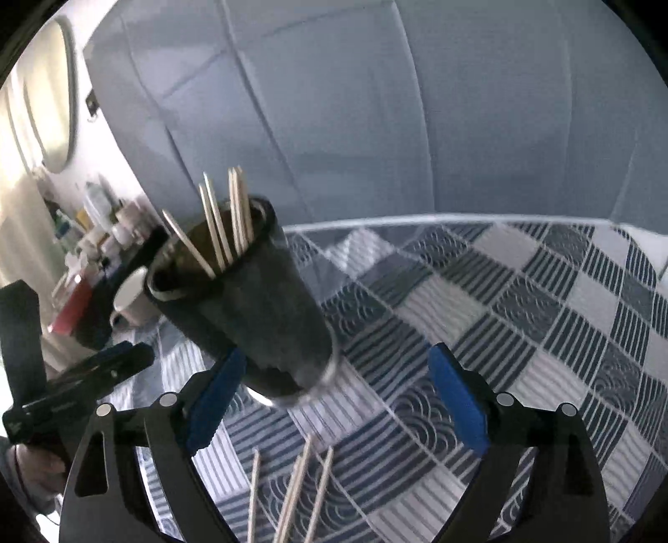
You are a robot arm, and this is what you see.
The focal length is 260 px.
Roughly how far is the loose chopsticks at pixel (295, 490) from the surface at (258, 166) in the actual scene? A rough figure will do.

16 in

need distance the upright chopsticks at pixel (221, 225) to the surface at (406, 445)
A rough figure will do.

9 in

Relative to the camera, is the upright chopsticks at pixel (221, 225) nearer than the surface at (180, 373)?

yes

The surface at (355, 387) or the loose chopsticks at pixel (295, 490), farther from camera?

the surface at (355, 387)

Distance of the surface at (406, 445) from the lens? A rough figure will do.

7 in

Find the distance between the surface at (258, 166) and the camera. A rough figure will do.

14 in

